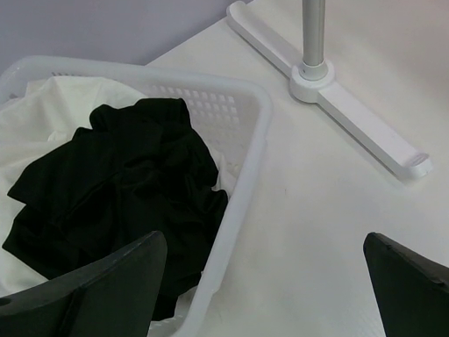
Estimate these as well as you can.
What's the horizontal offset of the white basket seen at (229, 108) from the tool tip in this view? -> Estimate: 46 mm left.
how far left or right do the fingers have to go to be in line with the white cloth seen at (30, 125) -> Something like 248 mm left.
With respect to the gripper, is the black garment seen at (133, 175) located on the left or on the right? -> Hmm, left.
Along the viewing direction, how far away is the white cloth seen at (30, 125)? -> It's about 347 mm away.
